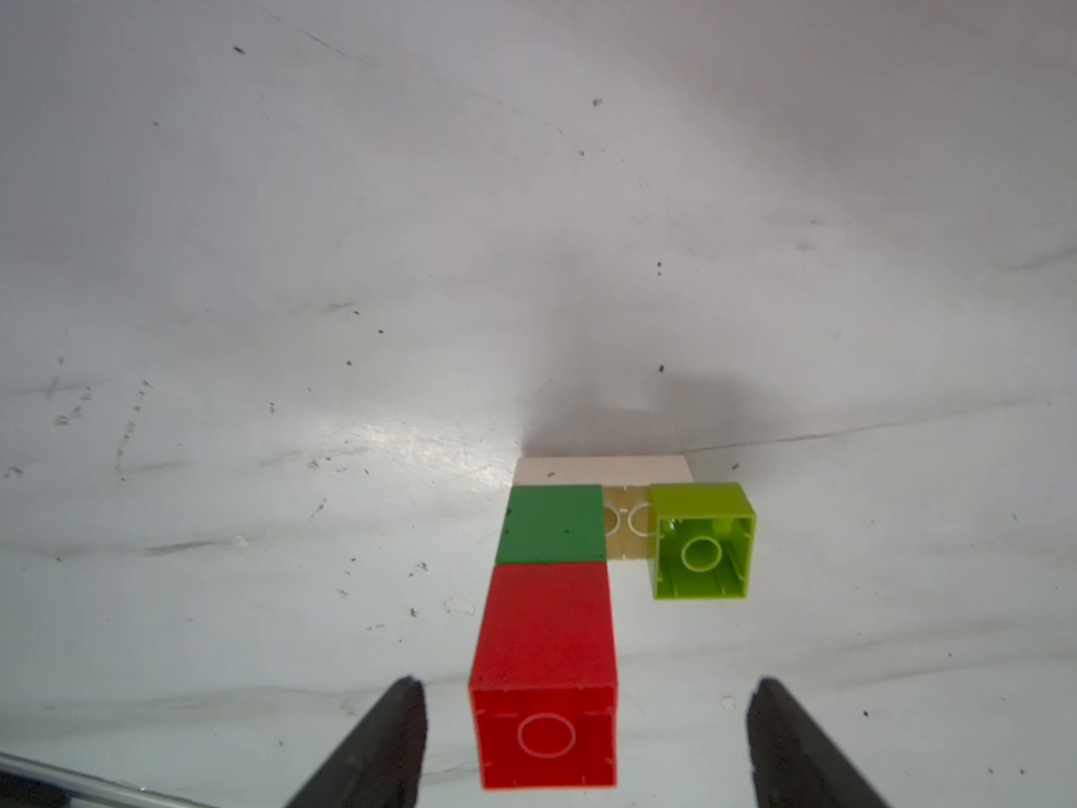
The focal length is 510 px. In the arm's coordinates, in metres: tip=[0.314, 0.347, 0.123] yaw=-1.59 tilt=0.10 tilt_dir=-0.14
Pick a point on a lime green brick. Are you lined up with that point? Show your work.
Lime green brick: pixel (701, 521)
Spot straight below the gripper: (586, 551)
Error right in the image ≈ 0.038 m
Error up in the image ≈ -0.007 m, ignoring height (the point only appears above the landing spot because of the viewpoint)
Image right, in the arm's axes = (cos(yaw), sin(yaw)) = (cos(-1.59), sin(-1.59)) = (-0.019, -1.000)
Image up, in the arm's axes = (-sin(yaw), cos(yaw)) = (1.000, -0.019)
Move = error right * image right + error up * image up = 0.038 * (-0.019, -1.000) + (-0.007) * (1.000, -0.019) = (-0.008, -0.038) m
New position = tip + move = (0.314, 0.347) + (-0.008, -0.038) = (0.306, 0.309) m
Distance to move = sqrt((-0.008)^2 + (-0.038)^2) = 0.039 m
Lined up (within 0.02 m)? 0.039 >= 0.02, so no
